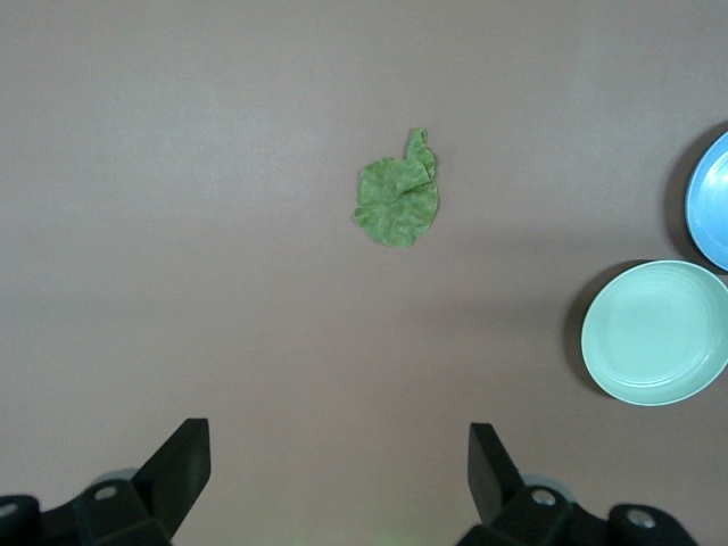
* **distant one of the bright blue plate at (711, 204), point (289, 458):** Point (289, 458)
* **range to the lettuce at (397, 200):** 567 millimetres
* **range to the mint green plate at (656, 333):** 584 millimetres
